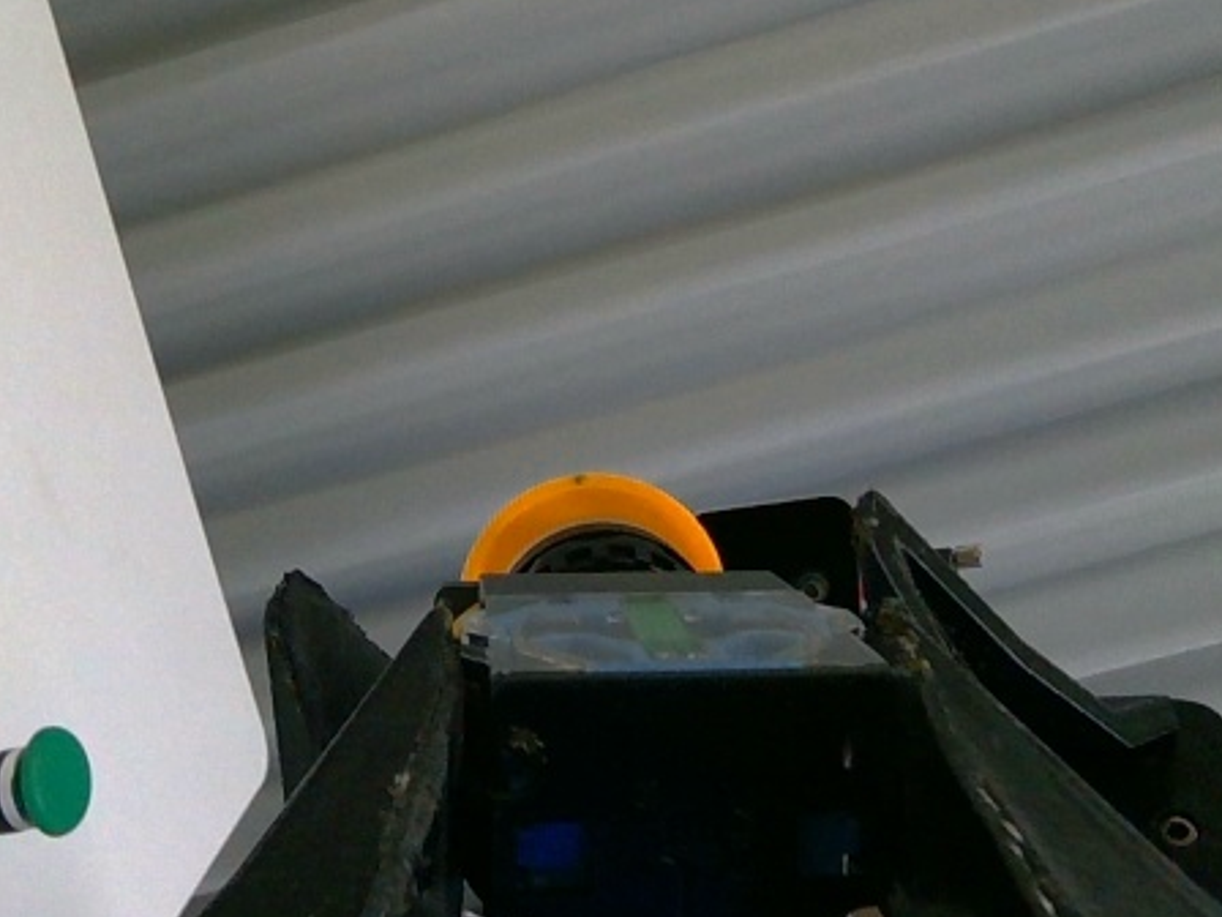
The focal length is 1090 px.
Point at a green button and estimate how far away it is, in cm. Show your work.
Location: (55, 762)
Edges: (54, 727), (54, 833)
Size in the image = 833 − 727 = 106 px
Physical size ≈ 3.6 cm
Distance = focal length × physical size / size in the image = 1090 × 3.6 / 106 = 37.0 cm
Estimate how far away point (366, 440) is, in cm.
88.5
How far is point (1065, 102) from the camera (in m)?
0.866
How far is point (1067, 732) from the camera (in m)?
0.177
